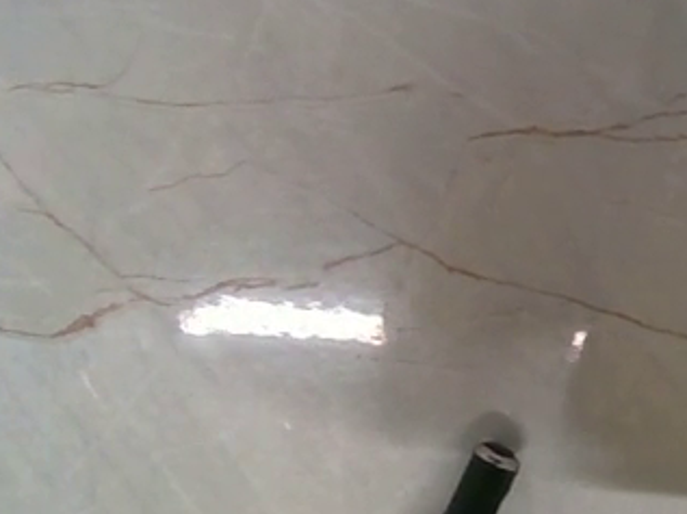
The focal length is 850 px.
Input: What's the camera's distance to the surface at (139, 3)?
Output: 0.092m
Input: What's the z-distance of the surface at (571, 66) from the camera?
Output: 0.079m
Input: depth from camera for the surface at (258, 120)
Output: 0.093m
